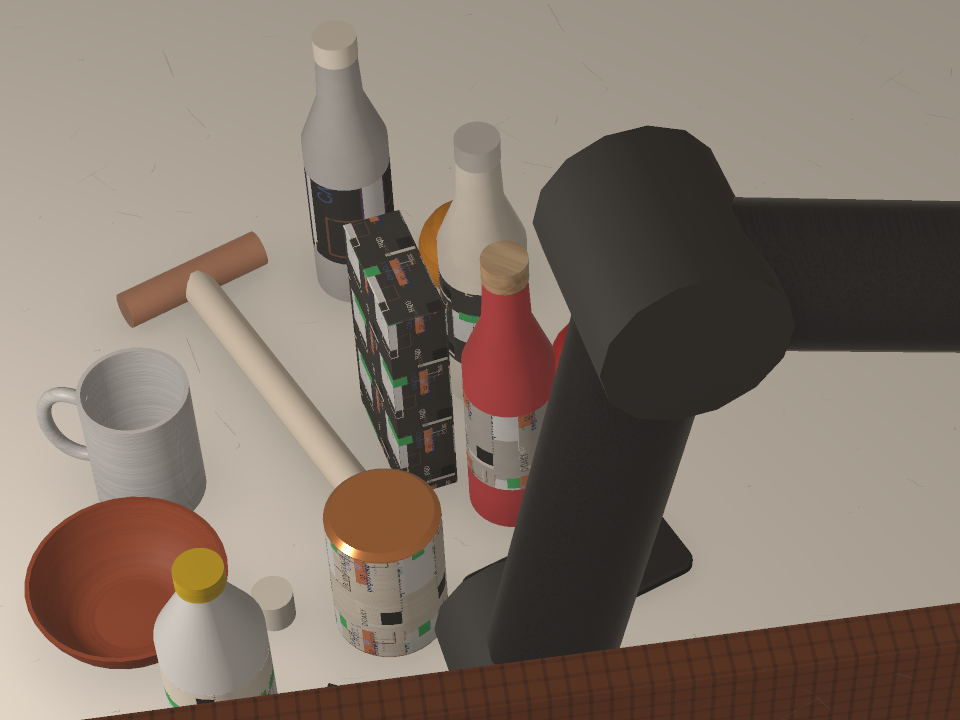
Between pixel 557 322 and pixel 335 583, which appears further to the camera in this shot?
pixel 557 322

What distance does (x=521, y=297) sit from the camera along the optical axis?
160.9cm

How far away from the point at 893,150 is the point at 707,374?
29.90 inches

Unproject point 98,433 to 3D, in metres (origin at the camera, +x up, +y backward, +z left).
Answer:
(-0.048, -1.694, 0.247)

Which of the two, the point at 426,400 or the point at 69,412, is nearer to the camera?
the point at 426,400

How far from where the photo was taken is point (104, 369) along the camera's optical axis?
1.734 meters

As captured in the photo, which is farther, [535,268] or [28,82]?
[28,82]

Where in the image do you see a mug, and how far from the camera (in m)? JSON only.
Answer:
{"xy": [134, 404], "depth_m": 1.772}

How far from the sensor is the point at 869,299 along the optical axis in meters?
1.257

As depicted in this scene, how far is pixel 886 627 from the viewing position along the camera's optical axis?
1.035m

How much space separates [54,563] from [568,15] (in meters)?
0.655

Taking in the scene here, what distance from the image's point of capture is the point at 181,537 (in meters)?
1.724

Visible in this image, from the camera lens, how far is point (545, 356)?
1.652m

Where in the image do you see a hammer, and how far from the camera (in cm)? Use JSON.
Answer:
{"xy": [242, 343], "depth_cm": 183.6}

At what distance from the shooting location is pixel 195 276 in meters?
1.878

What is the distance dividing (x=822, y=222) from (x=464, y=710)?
1.184ft

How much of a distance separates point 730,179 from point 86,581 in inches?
22.76

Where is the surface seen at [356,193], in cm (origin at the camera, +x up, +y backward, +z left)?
(11.5, -180.7, 8.5)

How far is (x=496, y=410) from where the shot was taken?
5.455 ft
